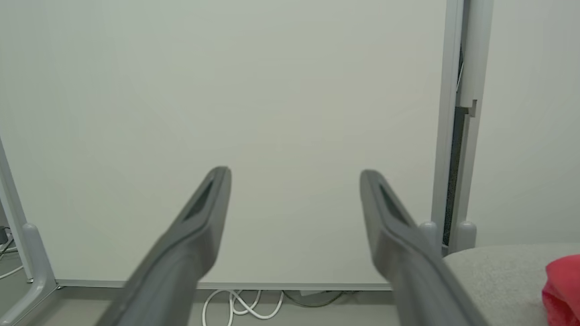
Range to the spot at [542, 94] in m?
About 0.586 m

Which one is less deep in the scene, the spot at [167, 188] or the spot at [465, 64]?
The spot at [465, 64]

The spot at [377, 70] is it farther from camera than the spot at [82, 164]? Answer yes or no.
No

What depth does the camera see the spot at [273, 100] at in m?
About 0.647 m

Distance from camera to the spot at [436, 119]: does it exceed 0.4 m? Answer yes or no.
Yes

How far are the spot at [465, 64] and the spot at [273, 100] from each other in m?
About 0.363 m

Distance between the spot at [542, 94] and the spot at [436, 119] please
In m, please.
About 0.195 m

